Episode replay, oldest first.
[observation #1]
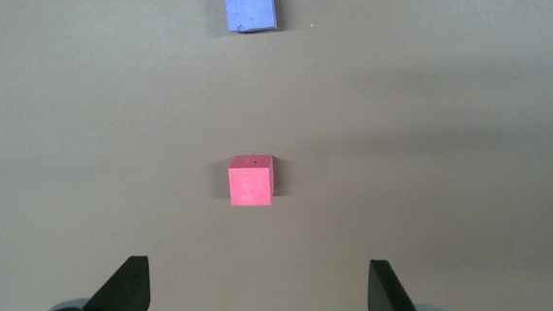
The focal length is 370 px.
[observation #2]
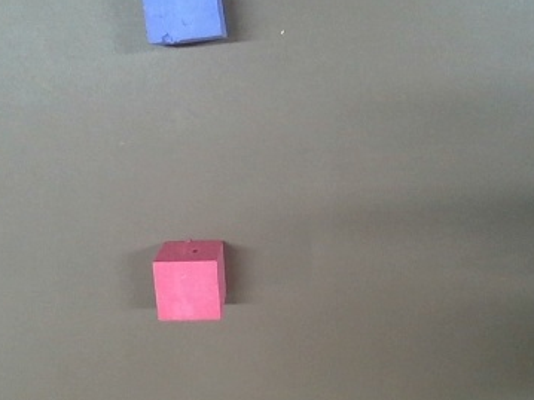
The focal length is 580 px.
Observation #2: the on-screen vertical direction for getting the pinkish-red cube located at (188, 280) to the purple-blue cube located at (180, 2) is up
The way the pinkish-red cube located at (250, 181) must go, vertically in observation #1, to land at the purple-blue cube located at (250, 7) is up.
